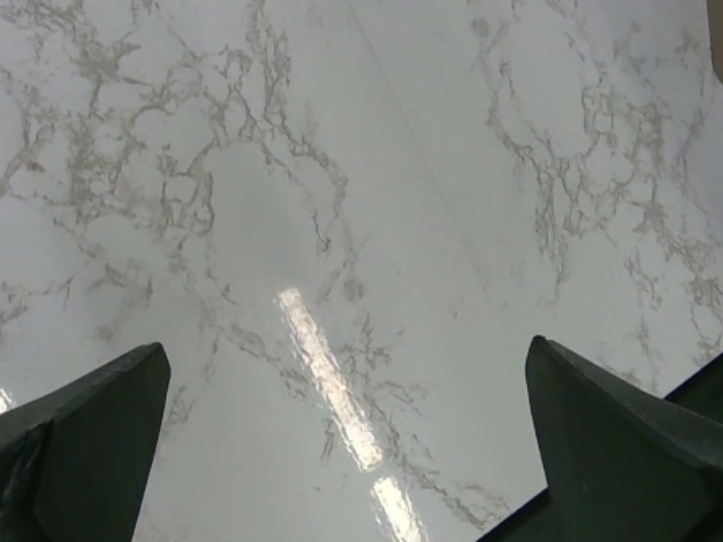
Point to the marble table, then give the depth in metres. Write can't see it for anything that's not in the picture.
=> (230, 130), 0.35 m
